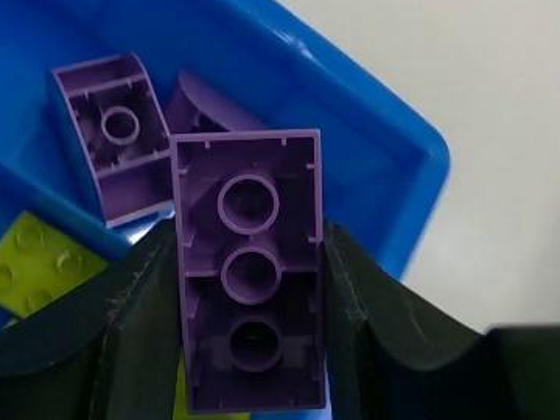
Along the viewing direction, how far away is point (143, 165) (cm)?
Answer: Around 21.5 centimeters.
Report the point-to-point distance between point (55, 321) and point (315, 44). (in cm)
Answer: Around 14.5 centimeters.
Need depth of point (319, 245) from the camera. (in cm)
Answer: Around 13.3 centimeters.
